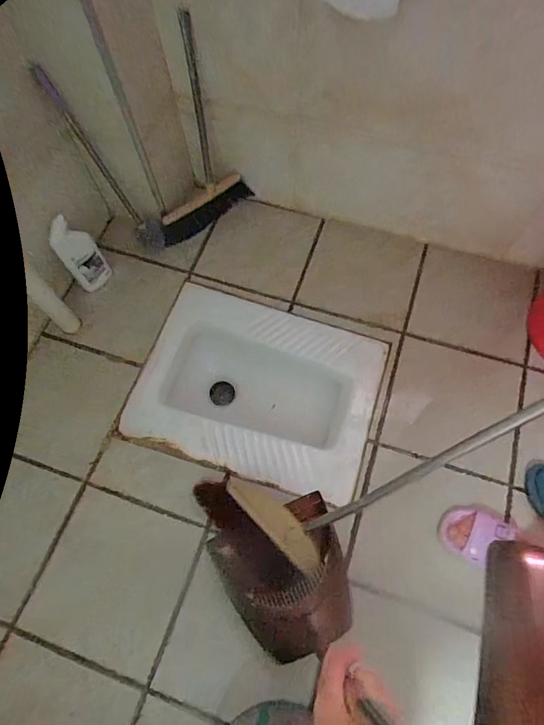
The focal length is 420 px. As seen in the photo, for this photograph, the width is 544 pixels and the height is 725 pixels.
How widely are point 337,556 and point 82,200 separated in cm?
108.3

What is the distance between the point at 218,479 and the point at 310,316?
484 mm

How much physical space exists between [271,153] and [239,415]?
74.3cm

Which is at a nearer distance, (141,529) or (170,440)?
(141,529)

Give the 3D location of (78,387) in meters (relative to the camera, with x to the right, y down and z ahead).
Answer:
(-0.508, 0.066, 1.108)

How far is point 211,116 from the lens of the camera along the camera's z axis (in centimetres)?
110.8

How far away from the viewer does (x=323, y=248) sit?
1.23 meters

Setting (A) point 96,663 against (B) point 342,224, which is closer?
(A) point 96,663

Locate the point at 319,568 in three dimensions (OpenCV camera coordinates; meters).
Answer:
(0.090, 0.391, 0.800)

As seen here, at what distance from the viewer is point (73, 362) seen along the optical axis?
1.10 m

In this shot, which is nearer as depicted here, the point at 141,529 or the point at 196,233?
the point at 141,529

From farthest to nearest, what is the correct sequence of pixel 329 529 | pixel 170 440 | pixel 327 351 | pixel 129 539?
pixel 327 351, pixel 170 440, pixel 129 539, pixel 329 529

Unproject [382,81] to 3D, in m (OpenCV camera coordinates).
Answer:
(0.244, -0.621, 0.931)

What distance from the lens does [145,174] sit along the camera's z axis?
1112 millimetres

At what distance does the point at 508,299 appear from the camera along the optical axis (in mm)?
1168

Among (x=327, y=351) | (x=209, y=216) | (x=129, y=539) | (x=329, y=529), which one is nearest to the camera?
(x=329, y=529)

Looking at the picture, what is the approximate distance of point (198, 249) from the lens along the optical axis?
4.208ft

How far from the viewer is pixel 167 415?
3.409 feet

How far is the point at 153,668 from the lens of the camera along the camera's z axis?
32.47 inches

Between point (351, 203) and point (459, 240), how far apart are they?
347 mm

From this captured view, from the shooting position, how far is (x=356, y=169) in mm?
1213

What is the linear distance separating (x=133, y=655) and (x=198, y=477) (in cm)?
35.9

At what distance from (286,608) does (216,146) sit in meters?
1.15
